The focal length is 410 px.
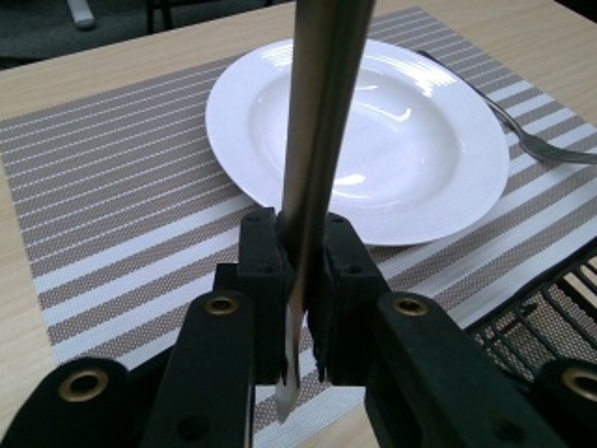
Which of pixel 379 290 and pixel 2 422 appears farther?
pixel 2 422

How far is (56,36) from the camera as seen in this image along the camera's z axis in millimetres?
1383

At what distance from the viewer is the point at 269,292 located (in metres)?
0.078

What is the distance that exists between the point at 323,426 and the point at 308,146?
0.175 meters

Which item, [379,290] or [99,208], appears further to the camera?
[99,208]

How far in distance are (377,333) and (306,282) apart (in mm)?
23

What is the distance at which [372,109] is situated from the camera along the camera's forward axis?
1.124ft

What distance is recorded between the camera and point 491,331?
240 millimetres

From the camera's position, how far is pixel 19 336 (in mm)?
205

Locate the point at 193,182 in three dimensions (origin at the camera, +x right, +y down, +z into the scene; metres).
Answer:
(-0.075, -0.030, 0.282)

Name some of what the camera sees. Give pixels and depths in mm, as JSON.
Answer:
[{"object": "silver knife", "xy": [325, 122], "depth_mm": 69}, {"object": "striped placemat", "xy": [107, 213], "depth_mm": 257}, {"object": "white plate", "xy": [359, 140], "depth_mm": 319}]

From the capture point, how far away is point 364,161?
307 millimetres

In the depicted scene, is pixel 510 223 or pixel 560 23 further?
pixel 560 23

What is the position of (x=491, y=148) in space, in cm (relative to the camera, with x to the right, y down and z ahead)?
(13.3, -5.2, 29.3)

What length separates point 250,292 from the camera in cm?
7.8

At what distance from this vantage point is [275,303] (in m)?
0.078

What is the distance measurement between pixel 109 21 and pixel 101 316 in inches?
63.72

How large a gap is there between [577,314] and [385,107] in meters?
0.197
